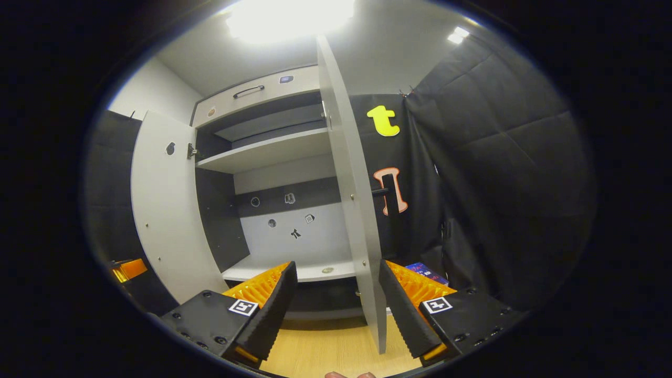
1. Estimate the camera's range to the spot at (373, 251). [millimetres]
152
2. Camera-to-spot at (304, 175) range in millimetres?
675
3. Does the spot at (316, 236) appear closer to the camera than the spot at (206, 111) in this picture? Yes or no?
no
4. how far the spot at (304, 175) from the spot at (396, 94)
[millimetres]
1056
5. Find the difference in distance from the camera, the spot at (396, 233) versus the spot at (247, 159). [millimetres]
475
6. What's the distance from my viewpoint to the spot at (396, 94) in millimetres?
1048
